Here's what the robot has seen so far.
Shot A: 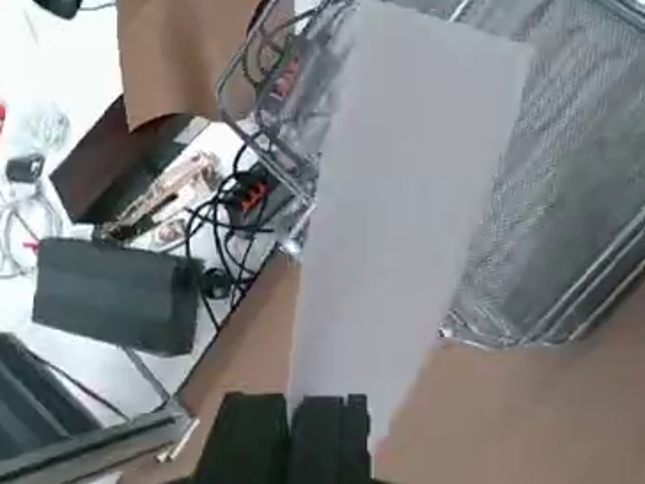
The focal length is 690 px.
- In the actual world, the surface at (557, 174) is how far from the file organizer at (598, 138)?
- 3.8 centimetres
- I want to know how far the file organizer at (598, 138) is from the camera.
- 49.0 centimetres
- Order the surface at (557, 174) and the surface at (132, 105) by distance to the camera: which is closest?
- the surface at (557, 174)
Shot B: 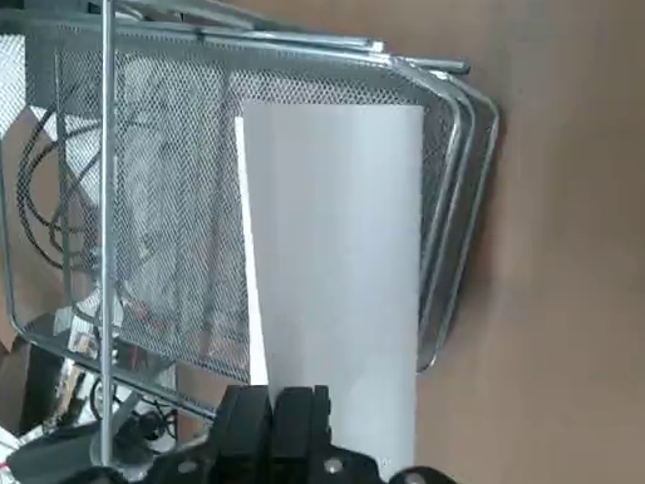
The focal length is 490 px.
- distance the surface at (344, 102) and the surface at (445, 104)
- 6.2 centimetres
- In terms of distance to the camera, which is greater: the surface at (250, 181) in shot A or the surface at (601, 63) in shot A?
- the surface at (250, 181) in shot A
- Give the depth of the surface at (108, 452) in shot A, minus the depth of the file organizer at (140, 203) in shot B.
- 40.6 centimetres
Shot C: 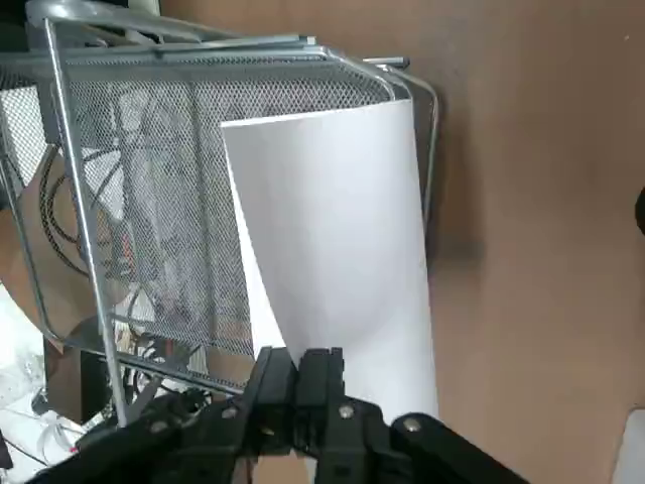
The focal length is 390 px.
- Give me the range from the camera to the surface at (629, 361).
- 40.0 centimetres
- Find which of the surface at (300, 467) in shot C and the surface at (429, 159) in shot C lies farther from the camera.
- the surface at (300, 467) in shot C
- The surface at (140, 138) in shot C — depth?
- 32.3 centimetres
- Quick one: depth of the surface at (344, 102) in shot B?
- 30.5 centimetres
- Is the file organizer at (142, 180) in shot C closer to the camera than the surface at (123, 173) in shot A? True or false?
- true
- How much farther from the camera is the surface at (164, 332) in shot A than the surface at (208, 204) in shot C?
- 50.9 centimetres
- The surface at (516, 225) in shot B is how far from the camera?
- 43.5 centimetres
